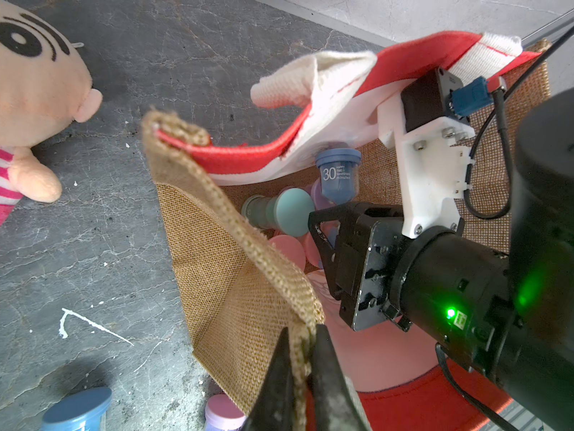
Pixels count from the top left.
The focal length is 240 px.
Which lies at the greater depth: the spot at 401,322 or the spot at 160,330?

Between the spot at 401,322 and the spot at 160,330, the greater distance from the camera belongs to the spot at 160,330.

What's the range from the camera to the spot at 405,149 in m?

The camera sees the spot at 405,149 at a depth of 0.134 m.

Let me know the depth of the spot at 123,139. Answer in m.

The range from the camera to the spot at 123,139 is 0.269 m.

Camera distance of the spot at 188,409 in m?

The spot at 188,409 is at a depth of 0.274 m.

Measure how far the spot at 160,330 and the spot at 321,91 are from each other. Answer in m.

The vector from the spot at 160,330 to the spot at 321,91 has a length of 0.281 m.

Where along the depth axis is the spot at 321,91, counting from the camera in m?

The camera sees the spot at 321,91 at a depth of 0.087 m.

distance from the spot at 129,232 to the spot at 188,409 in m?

Taking depth into account, the spot at 129,232 and the spot at 188,409 are 0.188 m apart.

